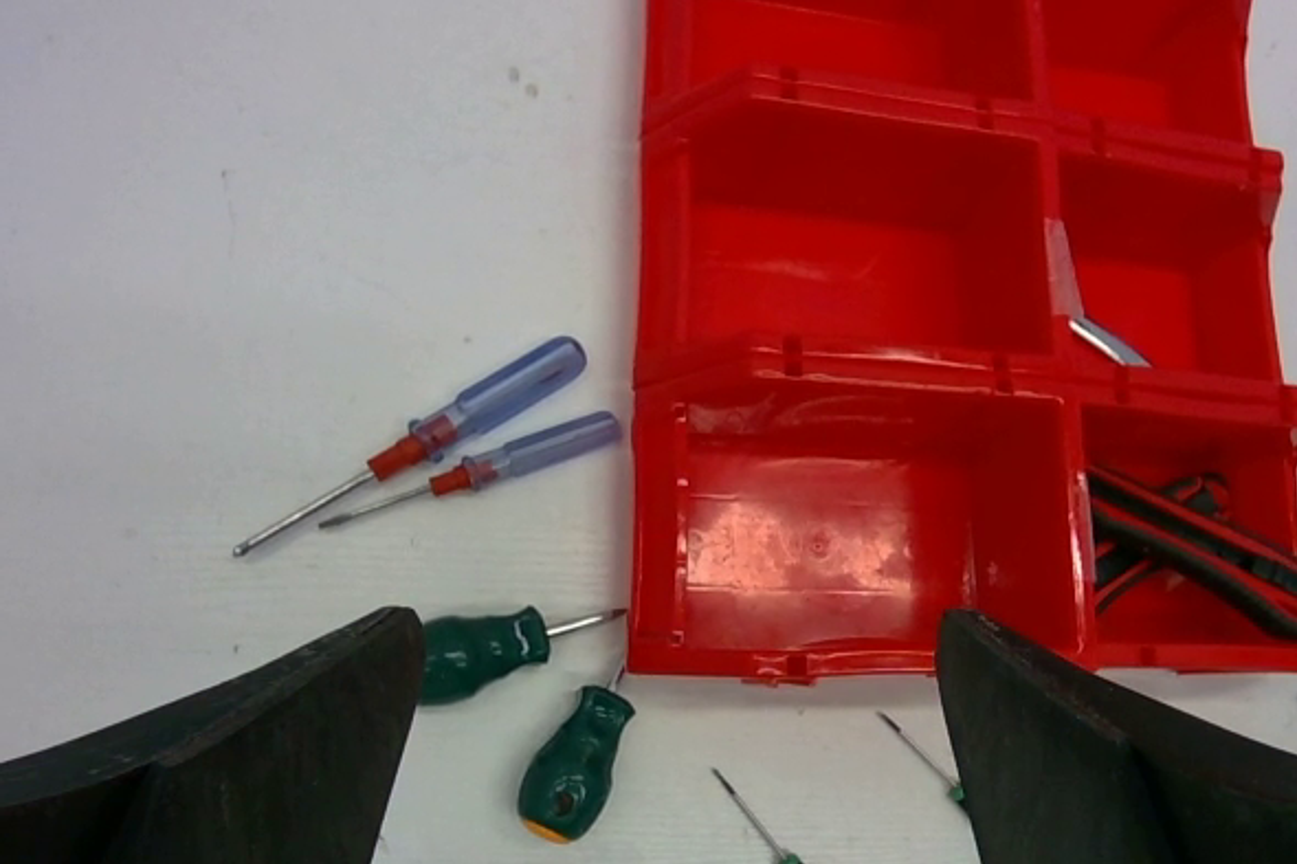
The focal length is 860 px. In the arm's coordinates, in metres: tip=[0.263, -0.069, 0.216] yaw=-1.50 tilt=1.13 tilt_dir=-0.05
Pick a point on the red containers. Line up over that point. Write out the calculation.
Red containers: pixel (814, 522)
Spot straight below the gripper: (565, 689)
Offset right in the image: about 0.111 m
Offset up in the image: about 0.076 m
Image right, in the arm's axes = (cos(yaw), sin(yaw)) = (cos(-1.50), sin(-1.50)) = (0.071, -0.997)
Image up, in the arm's axes = (-sin(yaw), cos(yaw)) = (0.997, 0.071)
Move = offset right * image right + offset up * image up = 0.111 * (0.071, -0.997) + 0.076 * (0.997, 0.071) = (0.084, -0.105) m
Goal = tip + move = (0.263, -0.069) + (0.084, -0.105) = (0.347, -0.174) m
Distance to move = sqrt(0.084^2 + (-0.105)^2) = 0.134 m
Lined up before moving (within 0.02 m)? 0.134 >= 0.02, so no
